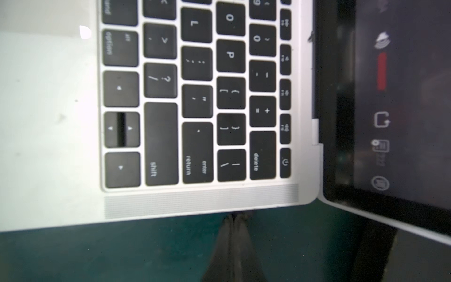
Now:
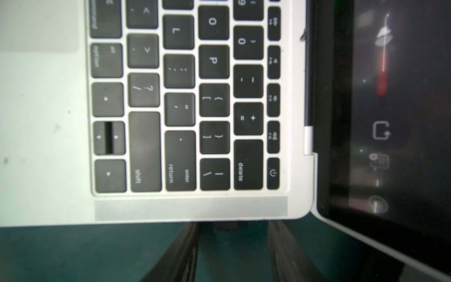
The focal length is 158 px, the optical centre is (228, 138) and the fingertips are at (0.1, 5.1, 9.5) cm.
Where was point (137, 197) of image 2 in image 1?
[152, 191]
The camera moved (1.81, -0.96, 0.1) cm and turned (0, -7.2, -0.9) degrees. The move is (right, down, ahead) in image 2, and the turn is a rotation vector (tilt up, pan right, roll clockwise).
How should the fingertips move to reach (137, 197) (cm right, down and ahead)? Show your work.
In image 1: (152, 191)
Lens distortion: small
With the camera's turn undone = (152, 191) rotated by (0, 7.2, 0.9) degrees = (174, 187)
Shift in x = 174 − 137 = 37 px
Pixels from centre = 174 − 228 = -54 px
Depth = (focal length × move right − pixels from centre × move ahead) ÷ shift = (158 × 1.81 − (-54) × 0.1) ÷ 37 = (285.98 − (-5.4)) ÷ 37 = 291.38 ÷ 37 = 7.9 cm
Right of the camera ≈ -4.6 cm
Down from the camera ≈ 2.8 cm
From the fingertips = (right, down, depth) − fingertips = (-4.6, 2.8, 7.9) − (0.1, 5.1, 9.5) = (-4.7, -2.3, -1.6) cm
Between the fingers? no
